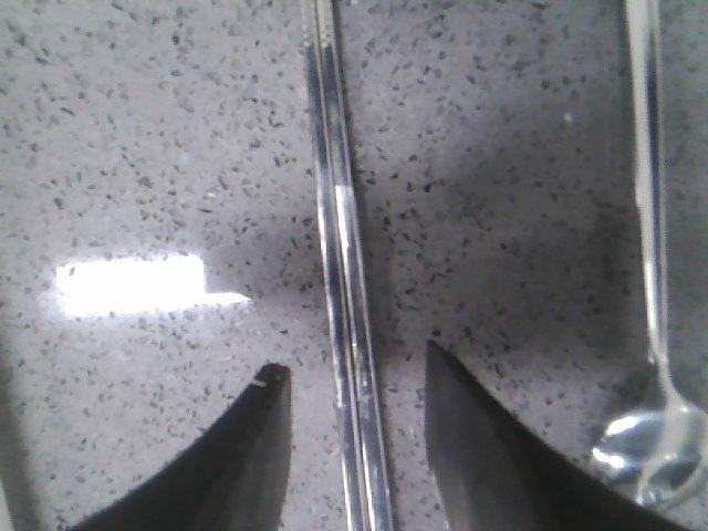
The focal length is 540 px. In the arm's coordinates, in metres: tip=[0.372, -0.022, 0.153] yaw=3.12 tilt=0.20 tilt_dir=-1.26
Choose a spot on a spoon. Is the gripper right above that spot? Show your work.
Spoon: at (649, 454)
Spot straight below the gripper: (372, 341)
Offset right in the picture ≈ 0.080 m
Offset up in the picture ≈ -0.037 m
Picture right, in the arm's axes = (cos(yaw), sin(yaw)) = (cos(3.12), sin(3.12)) = (-1.000, 0.022)
Picture up, in the arm's axes = (-sin(yaw), cos(yaw)) = (-0.022, -1.000)
Move = offset right × picture right + offset up × picture up = 0.080 × (-1.000, 0.022) + (-0.037) × (-0.022, -1.000) = (-0.079, 0.039) m
New position = tip + move = (0.372, -0.022) + (-0.079, 0.039) = (0.293, 0.017) m
Distance to move = √((-0.079)² + 0.039²) = 0.088 m
Lined up (within 0.02 m)? 0.088 ≥ 0.02, so no
